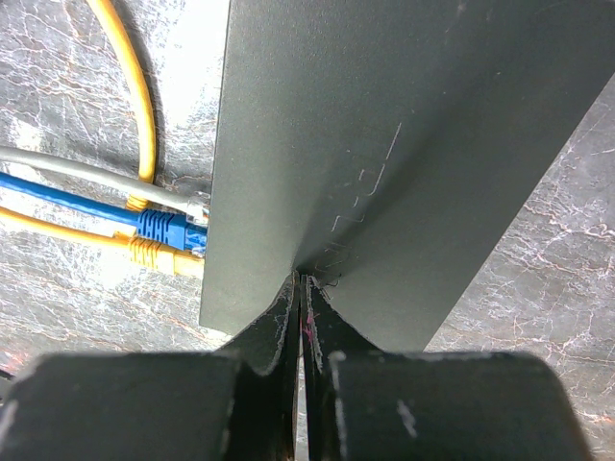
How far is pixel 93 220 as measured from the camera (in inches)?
7.41

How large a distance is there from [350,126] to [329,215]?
3.3cm

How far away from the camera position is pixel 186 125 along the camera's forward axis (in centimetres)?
14.9

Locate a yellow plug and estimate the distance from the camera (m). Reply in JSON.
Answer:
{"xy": [159, 254], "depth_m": 0.166}

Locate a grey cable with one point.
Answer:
(197, 206)

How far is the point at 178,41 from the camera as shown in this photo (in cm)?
13.2

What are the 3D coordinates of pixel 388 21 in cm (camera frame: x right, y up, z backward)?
(2.2, 5.5, -9.8)

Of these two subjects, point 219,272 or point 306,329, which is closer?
point 306,329

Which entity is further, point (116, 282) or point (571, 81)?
point (116, 282)

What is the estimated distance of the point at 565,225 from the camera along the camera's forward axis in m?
0.144

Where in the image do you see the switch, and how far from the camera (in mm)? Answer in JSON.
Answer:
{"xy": [384, 144], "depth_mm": 115}

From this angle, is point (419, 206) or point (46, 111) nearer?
point (419, 206)

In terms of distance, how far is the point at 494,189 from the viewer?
0.390ft

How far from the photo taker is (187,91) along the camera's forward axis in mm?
142

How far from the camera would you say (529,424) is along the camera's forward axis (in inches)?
1.18

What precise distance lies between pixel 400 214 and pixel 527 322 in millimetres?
97

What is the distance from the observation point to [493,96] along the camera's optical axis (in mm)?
105

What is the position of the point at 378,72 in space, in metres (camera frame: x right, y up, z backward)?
(0.020, 0.044, -0.104)

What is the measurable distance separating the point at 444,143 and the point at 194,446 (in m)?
0.107

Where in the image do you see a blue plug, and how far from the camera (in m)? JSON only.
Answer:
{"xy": [166, 228], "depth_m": 0.159}

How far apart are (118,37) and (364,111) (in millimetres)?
91
